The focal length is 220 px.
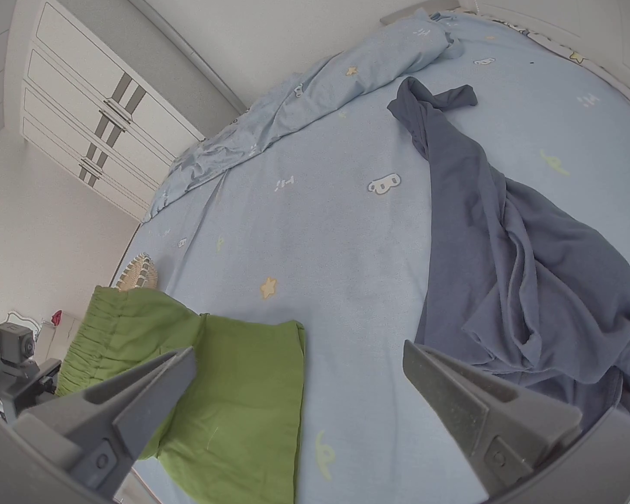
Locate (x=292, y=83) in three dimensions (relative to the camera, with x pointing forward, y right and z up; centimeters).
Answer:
(64.0, -6.7, 57.2)

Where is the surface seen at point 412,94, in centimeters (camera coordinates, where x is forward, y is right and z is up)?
(29.7, 16.1, 24.6)

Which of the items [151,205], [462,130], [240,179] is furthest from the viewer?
[151,205]

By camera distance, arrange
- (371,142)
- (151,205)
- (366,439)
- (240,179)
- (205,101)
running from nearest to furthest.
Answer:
1. (366,439)
2. (371,142)
3. (240,179)
4. (151,205)
5. (205,101)

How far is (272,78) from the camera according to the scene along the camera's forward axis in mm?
1299

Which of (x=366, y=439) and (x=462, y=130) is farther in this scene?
(x=462, y=130)

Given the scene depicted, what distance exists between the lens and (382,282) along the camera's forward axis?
0.846 ft

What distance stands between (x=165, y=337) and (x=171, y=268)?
0.496 metres

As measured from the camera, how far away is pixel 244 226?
472mm

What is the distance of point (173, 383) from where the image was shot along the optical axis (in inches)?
2.55

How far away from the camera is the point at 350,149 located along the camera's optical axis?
0.416m

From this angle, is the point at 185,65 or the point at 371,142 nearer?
the point at 371,142

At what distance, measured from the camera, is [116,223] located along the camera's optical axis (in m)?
1.925

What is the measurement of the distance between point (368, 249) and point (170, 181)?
106.7 cm

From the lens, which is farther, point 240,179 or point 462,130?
point 240,179

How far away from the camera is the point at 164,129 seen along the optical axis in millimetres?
1120

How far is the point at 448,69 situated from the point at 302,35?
119.1 cm

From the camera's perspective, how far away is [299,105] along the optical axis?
568mm

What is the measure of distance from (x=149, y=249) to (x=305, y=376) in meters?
0.907

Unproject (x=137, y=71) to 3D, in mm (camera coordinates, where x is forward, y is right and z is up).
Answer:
(782, -968, 1005)

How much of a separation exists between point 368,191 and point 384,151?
91 mm

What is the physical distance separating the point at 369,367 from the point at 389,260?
125mm

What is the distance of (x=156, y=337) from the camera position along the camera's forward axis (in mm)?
168
